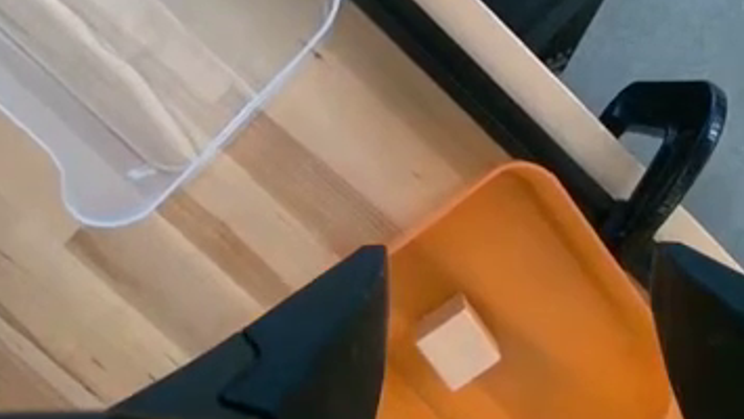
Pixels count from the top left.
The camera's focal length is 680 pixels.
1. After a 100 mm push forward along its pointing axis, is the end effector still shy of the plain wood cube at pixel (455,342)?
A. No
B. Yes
B
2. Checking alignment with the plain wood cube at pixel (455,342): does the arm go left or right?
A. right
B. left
B
